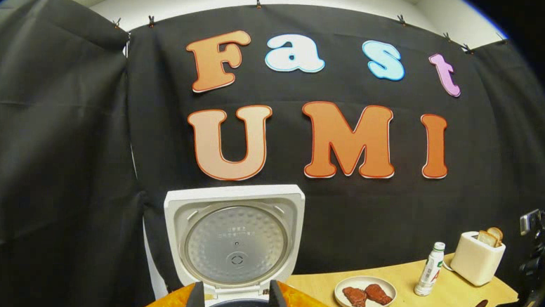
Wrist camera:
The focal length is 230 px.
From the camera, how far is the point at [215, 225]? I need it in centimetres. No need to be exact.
35 centimetres
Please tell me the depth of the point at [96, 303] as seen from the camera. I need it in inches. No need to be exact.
16 inches
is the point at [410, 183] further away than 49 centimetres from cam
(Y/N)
Y
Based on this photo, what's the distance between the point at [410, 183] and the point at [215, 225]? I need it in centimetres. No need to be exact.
77 centimetres
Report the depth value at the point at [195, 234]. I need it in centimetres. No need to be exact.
34 centimetres
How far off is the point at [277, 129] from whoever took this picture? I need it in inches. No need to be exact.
33 inches
